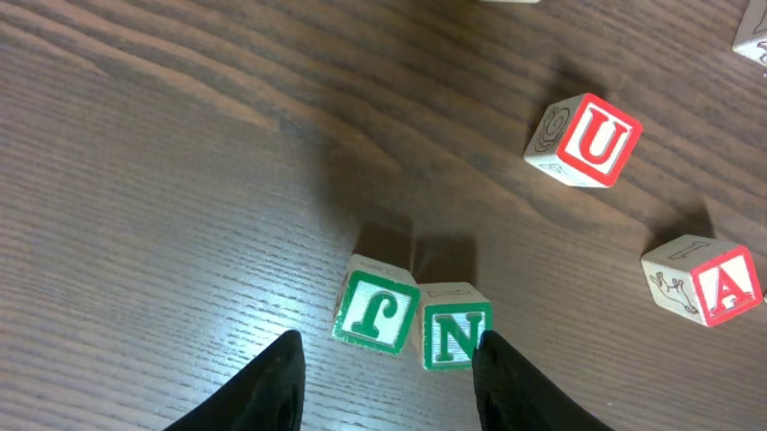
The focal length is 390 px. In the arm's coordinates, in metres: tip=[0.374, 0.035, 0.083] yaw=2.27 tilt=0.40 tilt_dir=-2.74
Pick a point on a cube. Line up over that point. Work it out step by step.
Cube: pixel (379, 295)
Going straight down, the gripper lands at: (364, 289)
Offset right in the picture ≈ 0.007 m
Offset up in the picture ≈ -0.003 m
Picture right, in the arm's axes = (cos(yaw), sin(yaw)) = (cos(2.27), sin(2.27)) = (-0.644, 0.765)
Picture up, in the arm's axes = (-sin(yaw), cos(yaw)) = (-0.765, -0.644)
Move = offset right * picture right + offset up * picture up = 0.007 * (-0.644, 0.765) + (-0.003) * (-0.765, -0.644) = (-0.002, 0.007) m
Goal = tip + move = (0.374, 0.035) + (-0.002, 0.007) = (0.372, 0.042) m
Distance to move = sqrt((-0.002)^2 + 0.007^2) = 0.007 m
Already lined up (within 0.02 m)? 0.007 < 0.02, so yes
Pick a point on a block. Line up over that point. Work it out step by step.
Block: pixel (587, 135)
Going straight down, the gripper lands at: (364, 289)
Offset right in the picture ≈ 0.092 m
Offset up in the picture ≈ 0.063 m
Picture right, in the arm's axes = (cos(yaw), sin(yaw)) = (cos(2.27), sin(2.27)) = (-0.644, 0.765)
Picture up, in the arm's axes = (-sin(yaw), cos(yaw)) = (-0.765, -0.644)
Move = offset right * picture right + offset up * picture up = 0.092 * (-0.644, 0.765) + 0.063 * (-0.765, -0.644) = (-0.107, 0.030) m
Goal = tip + move = (0.374, 0.035) + (-0.107, 0.030) = (0.267, 0.065) m
Distance to move = sqrt((-0.107)^2 + 0.030^2) = 0.111 m
Already lined up (within 0.02 m)? 0.111 >= 0.02, so no
